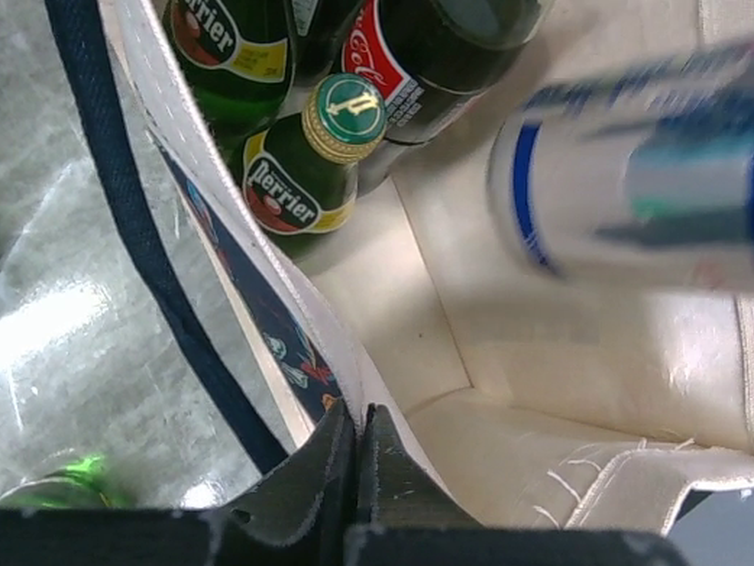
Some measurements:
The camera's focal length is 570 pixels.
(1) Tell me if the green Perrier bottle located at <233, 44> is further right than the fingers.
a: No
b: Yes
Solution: a: No
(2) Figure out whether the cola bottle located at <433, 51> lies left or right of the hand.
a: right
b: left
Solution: a: right
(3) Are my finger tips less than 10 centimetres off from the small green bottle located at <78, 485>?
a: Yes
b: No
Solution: b: No
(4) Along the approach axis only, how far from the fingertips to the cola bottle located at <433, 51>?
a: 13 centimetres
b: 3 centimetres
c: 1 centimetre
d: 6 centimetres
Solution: a: 13 centimetres
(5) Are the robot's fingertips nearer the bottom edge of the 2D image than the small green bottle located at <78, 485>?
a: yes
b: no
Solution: b: no
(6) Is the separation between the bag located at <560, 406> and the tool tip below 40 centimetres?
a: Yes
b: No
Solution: a: Yes
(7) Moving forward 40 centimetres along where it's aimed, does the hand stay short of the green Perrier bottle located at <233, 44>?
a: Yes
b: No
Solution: b: No
